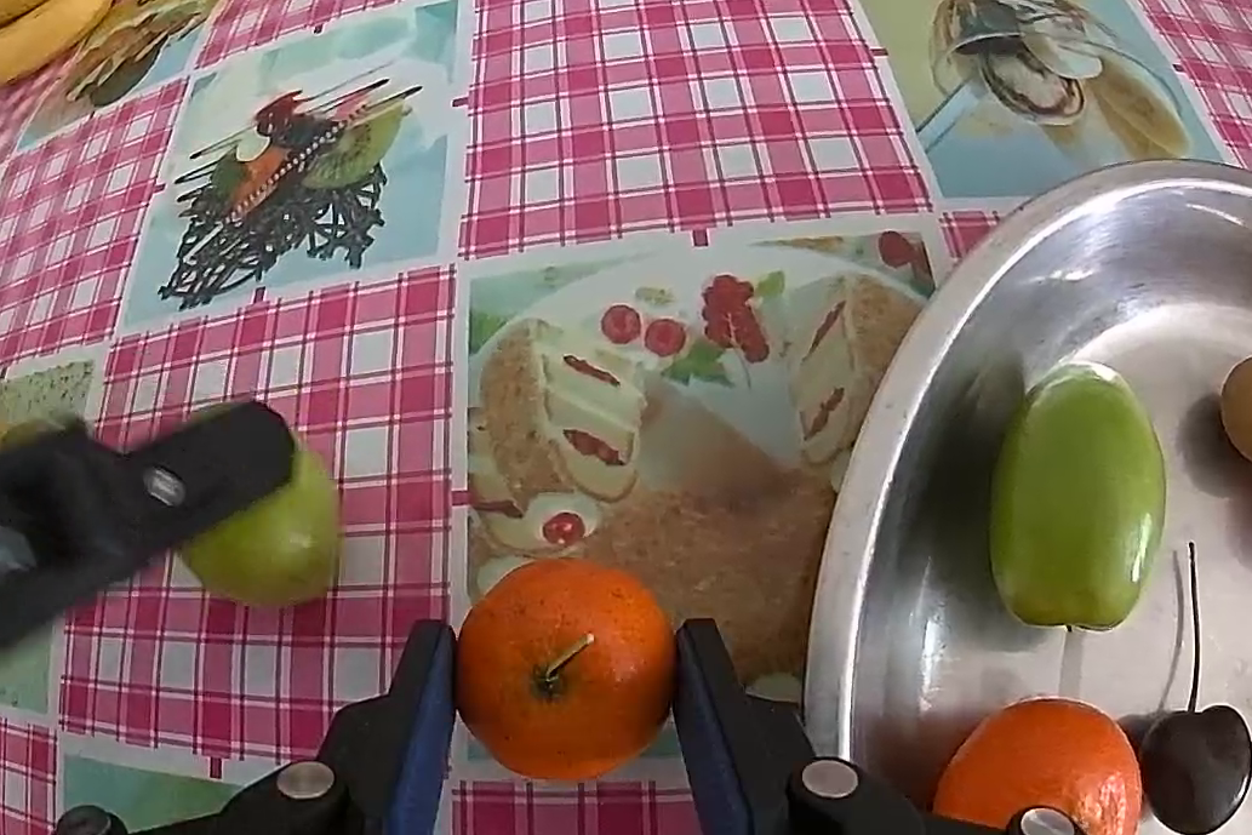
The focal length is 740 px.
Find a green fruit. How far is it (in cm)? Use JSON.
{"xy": [1081, 467], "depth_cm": 10.7}
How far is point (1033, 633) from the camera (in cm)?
12.6
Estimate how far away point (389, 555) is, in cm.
16.4
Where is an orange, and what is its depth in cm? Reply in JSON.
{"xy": [570, 647], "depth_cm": 11.2}
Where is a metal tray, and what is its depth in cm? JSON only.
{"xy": [1149, 270], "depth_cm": 13.0}
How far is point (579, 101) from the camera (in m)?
0.197
